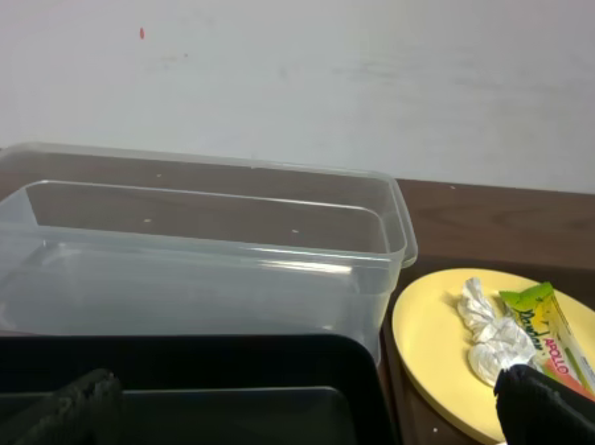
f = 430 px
The plate at pixel column 450, row 370 — depth? [centimeters] approximately 31.1 cm
What's the spacing between the jaw tips and the crumpled white scrap at pixel column 488, row 329? [centimeters] approximately 25.6 cm
What distance along the pointing axis separates the jaws from the black tray at pixel column 146, row 395? [centimeters] approximately 13.1 cm
What side-to-side motion aligns the claw with the plate at pixel column 450, row 370? [centimeters] 10.4 cm right
Is the black tray at pixel column 146, row 395 to the gripper's left or to its right? left
Which direction, up or down in its own view, must the hand go to point right at the black tray at pixel column 146, row 395? down
